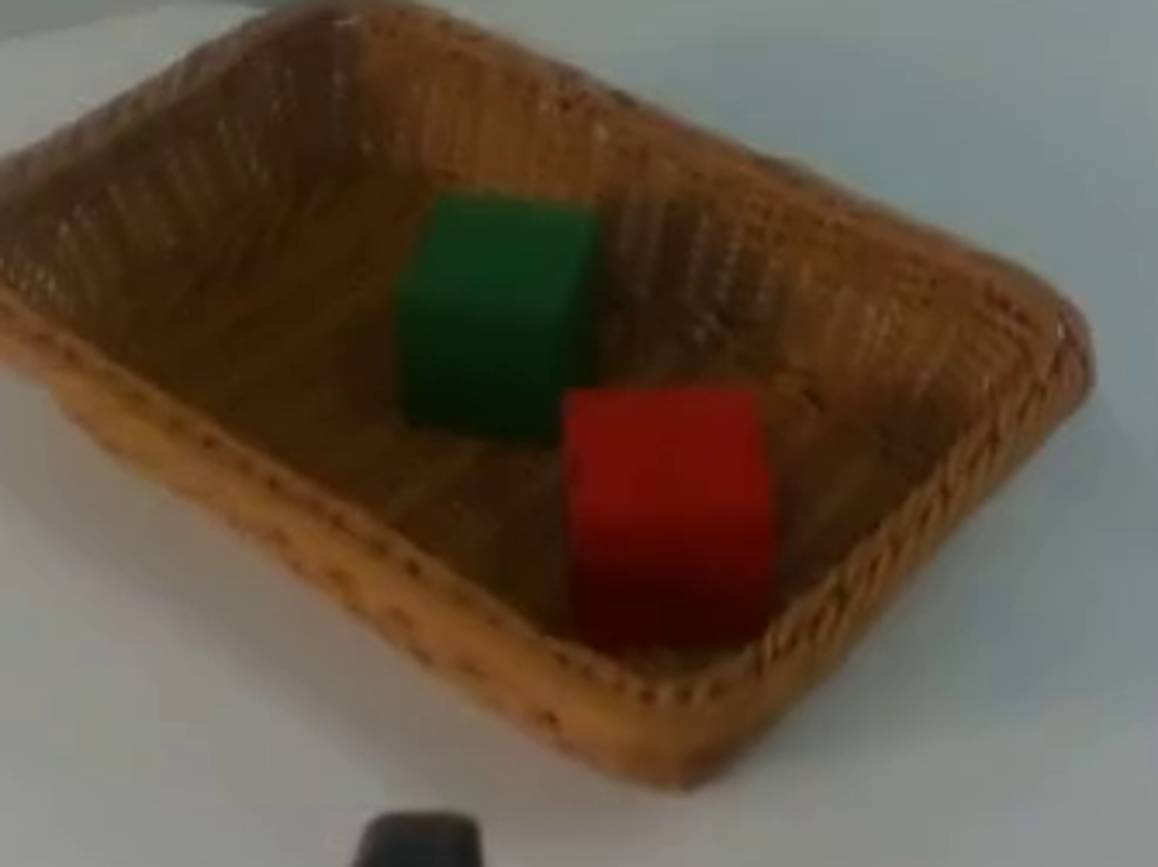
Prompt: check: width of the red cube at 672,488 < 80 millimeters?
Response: yes

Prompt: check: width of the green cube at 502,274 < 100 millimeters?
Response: yes

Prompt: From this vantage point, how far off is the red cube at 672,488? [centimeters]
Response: approx. 52.0 centimeters

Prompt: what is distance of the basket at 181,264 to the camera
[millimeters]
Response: approx. 661 millimeters

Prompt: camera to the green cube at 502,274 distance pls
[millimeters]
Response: approx. 583 millimeters

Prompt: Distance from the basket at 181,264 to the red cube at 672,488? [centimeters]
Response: approx. 21.0 centimeters

